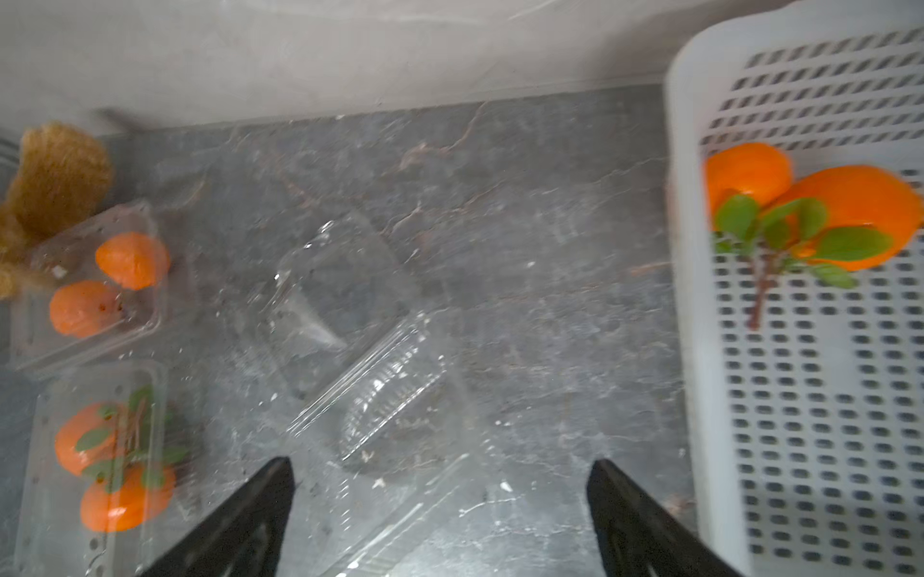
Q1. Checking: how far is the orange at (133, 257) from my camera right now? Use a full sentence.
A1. The distance between the lens and the orange at (133, 257) is 340 mm.

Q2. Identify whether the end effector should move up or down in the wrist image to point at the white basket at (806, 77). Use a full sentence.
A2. Pointing the TCP at the white basket means moving it in the image up.

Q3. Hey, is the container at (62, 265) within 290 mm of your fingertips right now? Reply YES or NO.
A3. NO

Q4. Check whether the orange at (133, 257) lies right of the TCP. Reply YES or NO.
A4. NO

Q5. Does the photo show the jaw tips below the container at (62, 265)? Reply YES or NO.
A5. YES.

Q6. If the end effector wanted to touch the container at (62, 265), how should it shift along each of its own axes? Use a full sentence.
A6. Measured from the fingertips in the end effector's frame, the container at (62, 265) lies 383 mm to the left, 36 mm down and 232 mm forward.

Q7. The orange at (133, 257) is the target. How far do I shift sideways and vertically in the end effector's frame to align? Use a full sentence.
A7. The in-plane displacement from the gripper axis to the orange at (133, 257) amounts to 331 mm to the left and 36 mm down.

